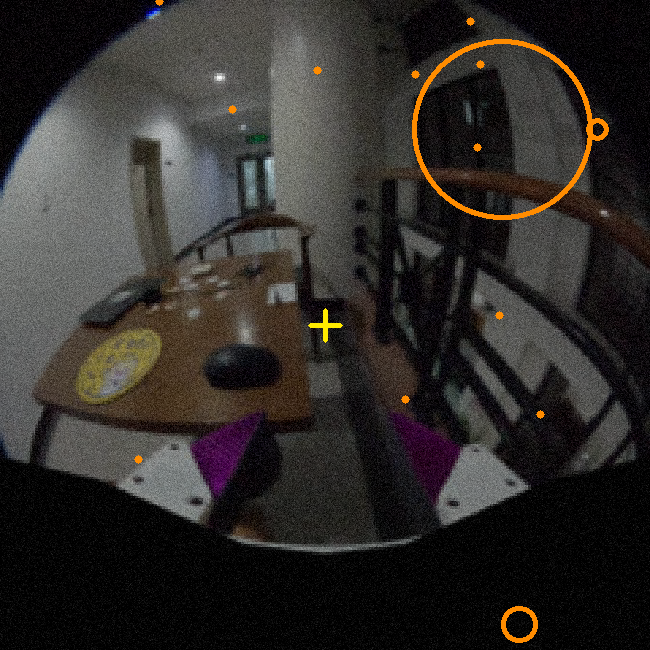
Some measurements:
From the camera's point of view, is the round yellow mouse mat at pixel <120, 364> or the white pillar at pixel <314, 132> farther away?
white pillar
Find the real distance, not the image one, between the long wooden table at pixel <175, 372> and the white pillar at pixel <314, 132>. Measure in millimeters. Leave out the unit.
1620
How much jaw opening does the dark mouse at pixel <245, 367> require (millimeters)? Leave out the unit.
59
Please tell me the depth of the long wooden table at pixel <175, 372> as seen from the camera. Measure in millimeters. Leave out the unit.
346
